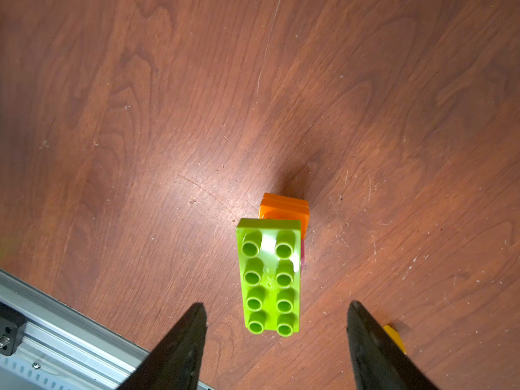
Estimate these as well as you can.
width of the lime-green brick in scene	3.4 centimeters
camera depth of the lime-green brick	11.8 centimeters
